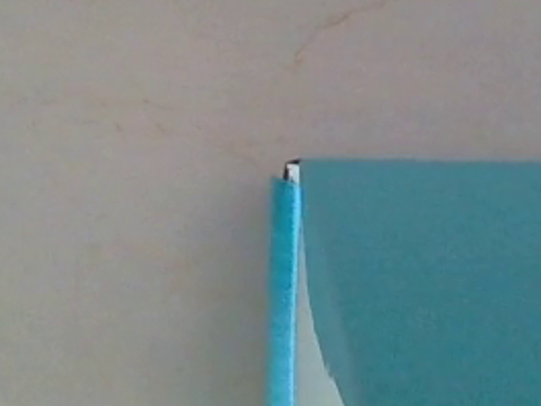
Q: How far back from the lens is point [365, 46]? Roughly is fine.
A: 7 inches
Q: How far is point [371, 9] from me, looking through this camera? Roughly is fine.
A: 7 inches
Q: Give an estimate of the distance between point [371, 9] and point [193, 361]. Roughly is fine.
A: 4 inches
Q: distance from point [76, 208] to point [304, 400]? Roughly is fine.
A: 3 inches
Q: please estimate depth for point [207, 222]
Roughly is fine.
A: 7 inches
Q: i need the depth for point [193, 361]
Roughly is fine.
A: 7 inches
